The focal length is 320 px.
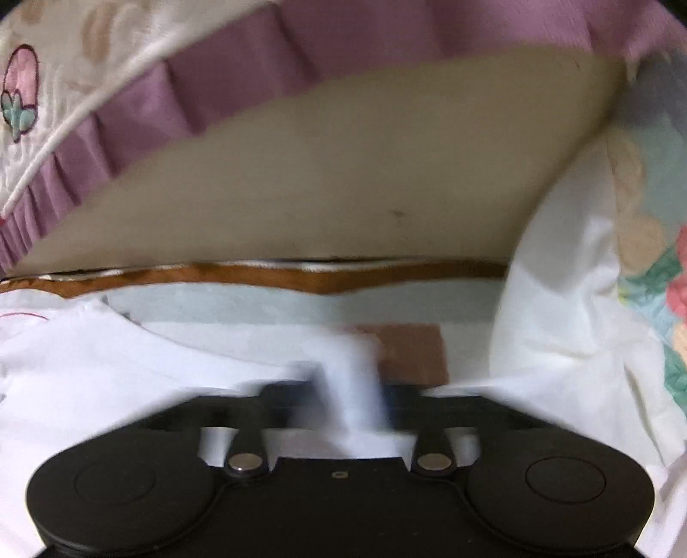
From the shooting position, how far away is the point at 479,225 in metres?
0.202

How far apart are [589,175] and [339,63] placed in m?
0.153

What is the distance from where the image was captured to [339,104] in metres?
0.143

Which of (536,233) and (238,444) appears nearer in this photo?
(238,444)

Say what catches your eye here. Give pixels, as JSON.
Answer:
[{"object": "white garment", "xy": [128, 365]}]

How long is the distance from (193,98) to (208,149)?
40 millimetres

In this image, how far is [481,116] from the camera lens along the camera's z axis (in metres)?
0.142

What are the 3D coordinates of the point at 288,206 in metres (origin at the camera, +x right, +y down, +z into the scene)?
(-0.032, -0.059, 0.202)

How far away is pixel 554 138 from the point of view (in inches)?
5.64

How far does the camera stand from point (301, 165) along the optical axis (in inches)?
6.92

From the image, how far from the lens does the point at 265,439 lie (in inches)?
2.60

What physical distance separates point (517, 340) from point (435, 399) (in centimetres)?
10.0

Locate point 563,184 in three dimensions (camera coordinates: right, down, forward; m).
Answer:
(0.136, -0.069, 0.151)

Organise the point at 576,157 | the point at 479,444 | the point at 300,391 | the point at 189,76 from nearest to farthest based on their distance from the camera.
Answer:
1. the point at 479,444
2. the point at 300,391
3. the point at 189,76
4. the point at 576,157

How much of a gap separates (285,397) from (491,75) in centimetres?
17.3

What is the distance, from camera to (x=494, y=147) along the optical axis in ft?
0.512

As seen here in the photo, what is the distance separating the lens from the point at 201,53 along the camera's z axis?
10.6cm

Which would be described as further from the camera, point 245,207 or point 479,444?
point 245,207
